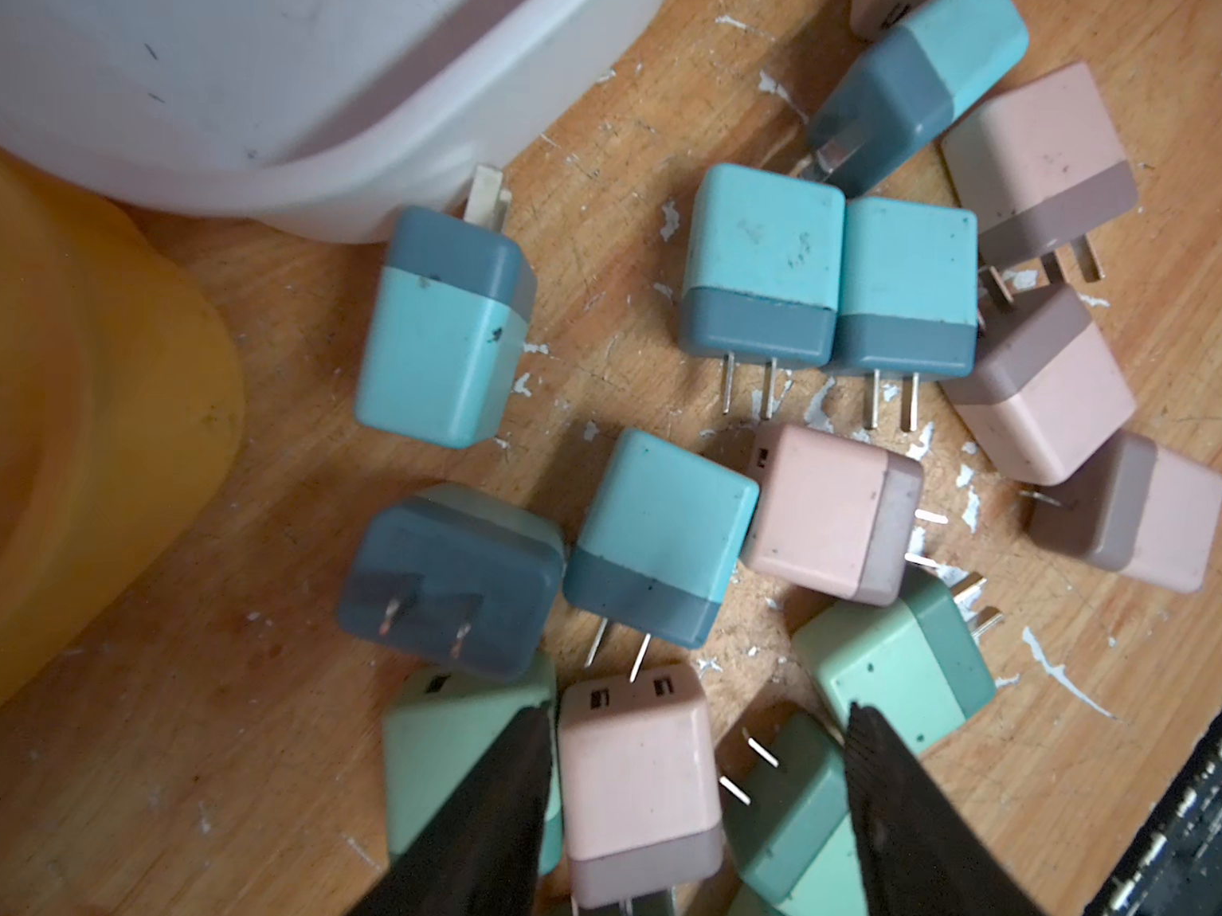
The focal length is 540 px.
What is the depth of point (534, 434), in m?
0.157
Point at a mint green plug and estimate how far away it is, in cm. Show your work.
Position in the image: (898, 657)
Edge pixels: (828, 707), (966, 625)
Apparent size = sqrt((966 - 828)**2 + (707 - 625)**2) = 161 px
Physical size ~ 4.6 cm
Distance from the camera = focal length * physical size / apparent size = 540 * 4.6 / 161 = 15.4 cm
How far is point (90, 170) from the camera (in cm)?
8.1
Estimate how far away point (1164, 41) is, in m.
0.195
